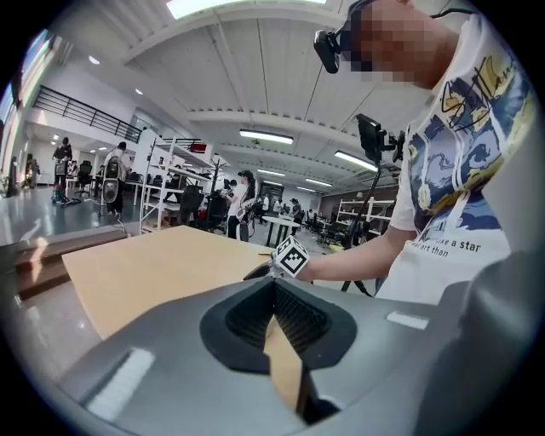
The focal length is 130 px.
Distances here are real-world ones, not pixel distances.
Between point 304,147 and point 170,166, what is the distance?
3.237 metres

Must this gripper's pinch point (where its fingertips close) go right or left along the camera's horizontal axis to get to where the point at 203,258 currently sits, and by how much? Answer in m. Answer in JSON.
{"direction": "left", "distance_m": 0.405}

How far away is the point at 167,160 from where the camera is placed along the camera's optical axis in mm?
1764

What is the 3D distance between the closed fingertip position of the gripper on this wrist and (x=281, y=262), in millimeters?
205

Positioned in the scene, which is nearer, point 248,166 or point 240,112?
point 240,112

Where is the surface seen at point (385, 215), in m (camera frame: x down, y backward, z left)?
(-0.013, -3.019, -3.290)

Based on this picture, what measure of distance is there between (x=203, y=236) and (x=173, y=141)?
196.8cm

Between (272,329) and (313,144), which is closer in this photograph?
(272,329)

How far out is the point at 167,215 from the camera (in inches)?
80.39

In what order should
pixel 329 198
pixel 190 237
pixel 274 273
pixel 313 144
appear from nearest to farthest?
pixel 274 273
pixel 190 237
pixel 313 144
pixel 329 198

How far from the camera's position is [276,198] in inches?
209.24

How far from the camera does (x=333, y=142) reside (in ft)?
8.540

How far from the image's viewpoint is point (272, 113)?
210.8 centimetres

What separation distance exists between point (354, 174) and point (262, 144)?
3.148m

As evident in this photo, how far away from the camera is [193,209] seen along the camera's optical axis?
2.125 meters

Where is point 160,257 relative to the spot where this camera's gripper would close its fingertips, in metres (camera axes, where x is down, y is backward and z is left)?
(0.166, -0.427, 0.597)

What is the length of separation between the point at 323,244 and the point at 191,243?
4.378m

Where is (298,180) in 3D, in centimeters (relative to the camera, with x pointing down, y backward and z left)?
(-145.4, -510.3, -108.7)

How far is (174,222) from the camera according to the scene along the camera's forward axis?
1.992 m

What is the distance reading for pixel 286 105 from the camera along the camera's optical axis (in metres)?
1.799

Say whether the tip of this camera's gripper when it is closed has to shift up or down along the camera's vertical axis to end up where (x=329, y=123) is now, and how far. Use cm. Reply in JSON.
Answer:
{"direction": "up", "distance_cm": 180.4}

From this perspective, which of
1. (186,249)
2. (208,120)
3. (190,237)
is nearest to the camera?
(186,249)

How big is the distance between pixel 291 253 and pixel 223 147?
4833mm

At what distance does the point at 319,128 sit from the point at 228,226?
8.274 feet

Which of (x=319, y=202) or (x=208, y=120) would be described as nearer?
(x=208, y=120)

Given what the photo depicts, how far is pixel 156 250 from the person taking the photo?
0.576 meters

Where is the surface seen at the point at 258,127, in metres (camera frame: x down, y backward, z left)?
(-2.105, -2.668, 0.318)
